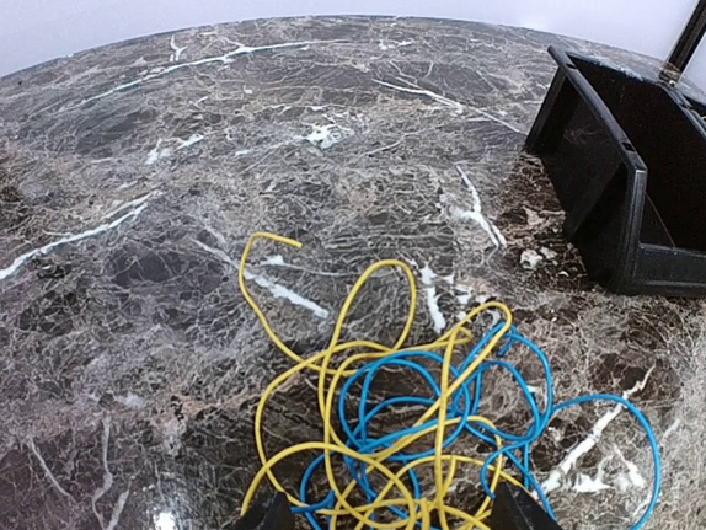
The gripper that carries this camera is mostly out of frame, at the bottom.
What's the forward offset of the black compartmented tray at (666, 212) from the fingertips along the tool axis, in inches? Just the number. 8.4
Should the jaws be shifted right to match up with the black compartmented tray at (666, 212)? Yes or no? Yes
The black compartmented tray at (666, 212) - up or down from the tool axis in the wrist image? up
